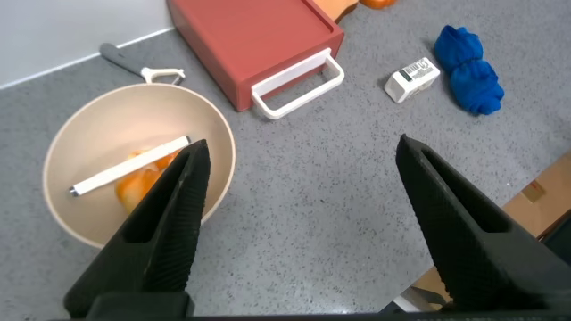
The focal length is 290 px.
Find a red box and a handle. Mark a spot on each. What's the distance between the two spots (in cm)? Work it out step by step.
Red box: pixel (251, 37), depth ≈ 43.0 cm
Handle: pixel (274, 81), depth ≈ 43.1 cm
Difference in the image plane ≈ 7.5 cm
Depth difference = 43.1 − 43.0 = 0.1 cm
Distance = √(difference in the image plane² + depth difference²) = √(7.5² + 0.1²) = 7.5 cm
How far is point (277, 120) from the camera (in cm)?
45.9
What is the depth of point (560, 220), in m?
0.48
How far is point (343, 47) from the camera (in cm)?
53.7
